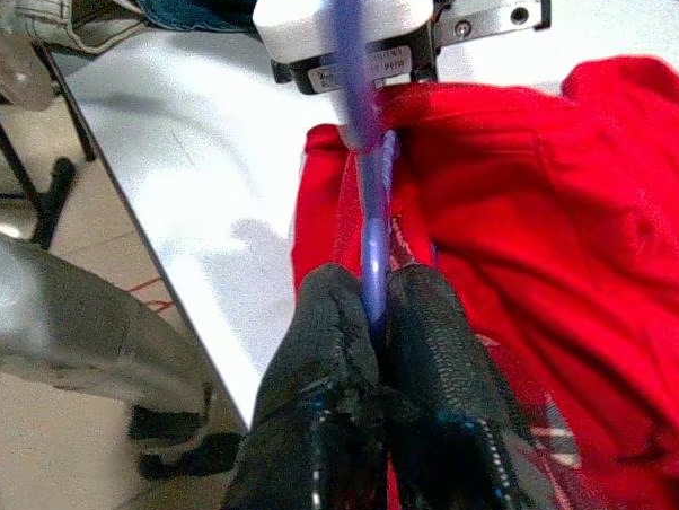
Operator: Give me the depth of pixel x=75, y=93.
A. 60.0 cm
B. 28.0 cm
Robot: B
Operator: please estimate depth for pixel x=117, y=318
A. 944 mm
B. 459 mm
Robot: B
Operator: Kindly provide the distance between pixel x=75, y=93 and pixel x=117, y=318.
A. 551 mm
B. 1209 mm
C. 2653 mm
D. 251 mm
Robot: D
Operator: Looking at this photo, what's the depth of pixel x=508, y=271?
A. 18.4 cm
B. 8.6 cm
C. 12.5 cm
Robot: A
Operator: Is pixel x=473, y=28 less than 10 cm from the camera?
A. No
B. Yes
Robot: A
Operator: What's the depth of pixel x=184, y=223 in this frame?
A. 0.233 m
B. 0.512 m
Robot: A
